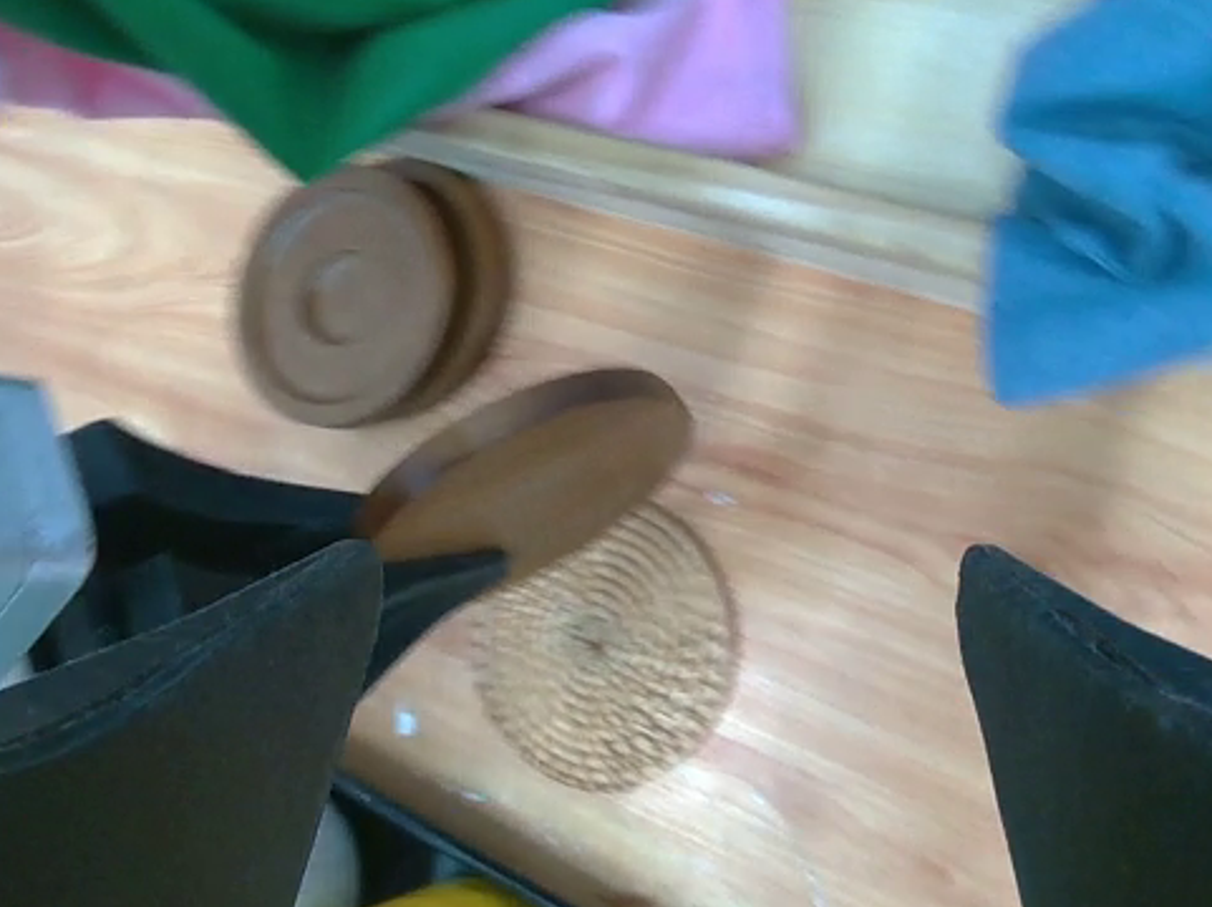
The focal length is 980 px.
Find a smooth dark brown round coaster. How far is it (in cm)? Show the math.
Position in the image: (346, 306)
Opposite edges: (303, 418), (390, 176)
Apparent size = sqrt((390 - 303)**2 + (418 - 176)**2) = 257 px
Actual size ~ 10.5 cm
Distance from the camera = focal length * actual size / apparent size = 980 * 10.5 / 257 = 40.0 cm
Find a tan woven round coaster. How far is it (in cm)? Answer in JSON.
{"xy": [608, 658], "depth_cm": 36.5}
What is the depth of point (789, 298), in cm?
35.8
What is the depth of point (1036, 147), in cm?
26.7
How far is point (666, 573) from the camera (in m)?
0.358
